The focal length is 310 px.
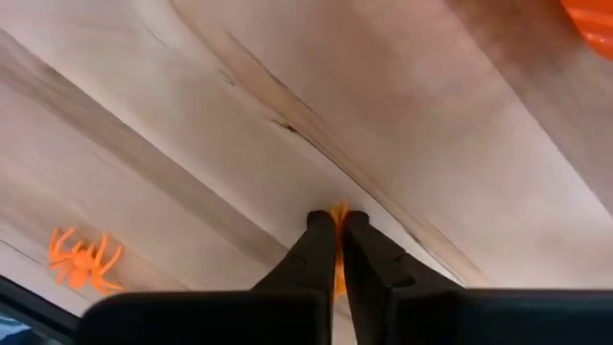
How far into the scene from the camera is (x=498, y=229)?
10.8cm

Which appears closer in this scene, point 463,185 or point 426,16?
point 426,16

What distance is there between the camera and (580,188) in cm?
10.0

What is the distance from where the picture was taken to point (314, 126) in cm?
9.5

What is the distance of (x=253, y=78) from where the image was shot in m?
0.089

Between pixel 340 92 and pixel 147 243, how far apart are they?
9.1cm

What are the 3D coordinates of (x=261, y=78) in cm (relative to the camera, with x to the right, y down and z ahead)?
(-1.5, -2.7, 8.9)

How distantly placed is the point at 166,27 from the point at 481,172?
0.337 ft

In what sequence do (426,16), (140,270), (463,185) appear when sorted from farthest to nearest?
(140,270) → (463,185) → (426,16)

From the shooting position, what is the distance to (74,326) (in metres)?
0.139

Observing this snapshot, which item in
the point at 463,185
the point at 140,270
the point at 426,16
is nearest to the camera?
the point at 426,16

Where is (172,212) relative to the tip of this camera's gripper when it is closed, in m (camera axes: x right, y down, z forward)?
(-0.060, -0.004, 0.001)

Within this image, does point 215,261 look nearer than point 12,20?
No

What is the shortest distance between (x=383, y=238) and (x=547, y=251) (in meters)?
0.073

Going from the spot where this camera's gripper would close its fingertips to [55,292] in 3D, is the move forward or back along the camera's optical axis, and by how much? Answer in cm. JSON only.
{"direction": "forward", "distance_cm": 2.1}

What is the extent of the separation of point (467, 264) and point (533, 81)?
67mm

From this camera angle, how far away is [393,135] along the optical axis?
95mm

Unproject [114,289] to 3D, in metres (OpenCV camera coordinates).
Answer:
(-0.082, 0.049, 0.128)

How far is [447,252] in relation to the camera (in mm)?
113

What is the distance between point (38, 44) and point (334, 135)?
0.290ft

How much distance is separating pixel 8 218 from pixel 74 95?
61mm

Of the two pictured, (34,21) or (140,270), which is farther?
(140,270)

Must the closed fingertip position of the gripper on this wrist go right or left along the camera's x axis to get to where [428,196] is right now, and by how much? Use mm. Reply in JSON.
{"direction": "right", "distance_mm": 28}

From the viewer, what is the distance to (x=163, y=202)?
0.356 feet

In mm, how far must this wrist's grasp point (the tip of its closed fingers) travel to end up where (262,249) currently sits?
32

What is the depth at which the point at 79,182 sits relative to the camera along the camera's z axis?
0.349 ft

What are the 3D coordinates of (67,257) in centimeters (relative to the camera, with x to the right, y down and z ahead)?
(-9.6, 3.3, 12.0)
